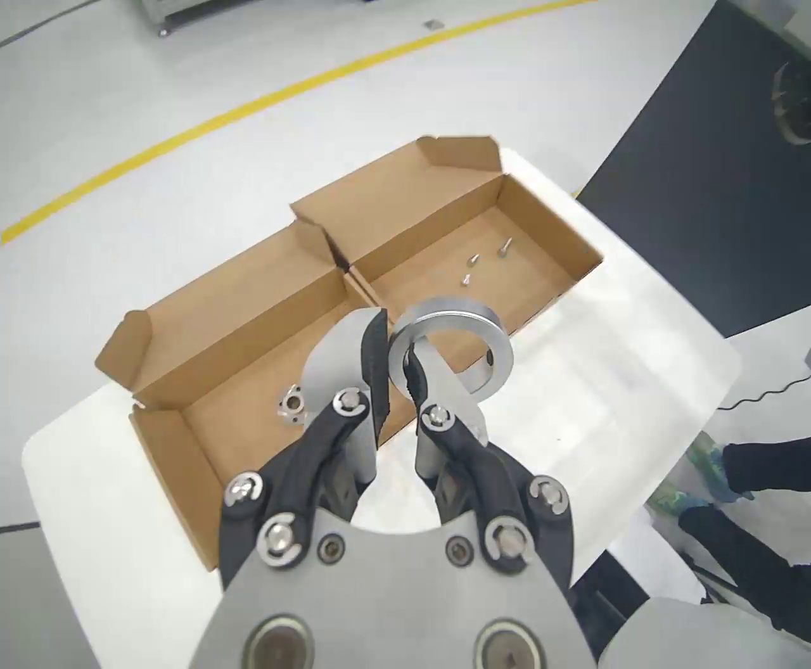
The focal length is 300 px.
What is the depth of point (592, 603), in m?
0.671
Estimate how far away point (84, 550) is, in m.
0.351
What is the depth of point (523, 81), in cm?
183.8
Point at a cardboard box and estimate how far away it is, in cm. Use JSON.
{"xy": [210, 361], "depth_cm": 40.1}
